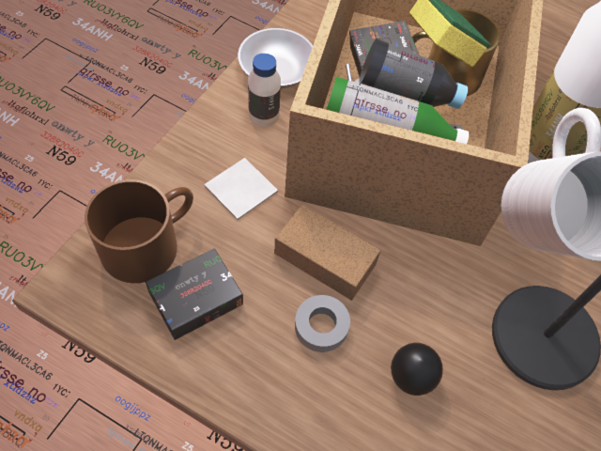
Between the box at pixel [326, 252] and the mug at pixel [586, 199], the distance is 30.8 centimeters.
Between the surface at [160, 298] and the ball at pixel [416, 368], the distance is 29.2 centimeters.
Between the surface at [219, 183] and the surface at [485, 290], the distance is 36.3 centimeters.
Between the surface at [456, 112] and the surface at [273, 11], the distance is 133.8 centimeters.
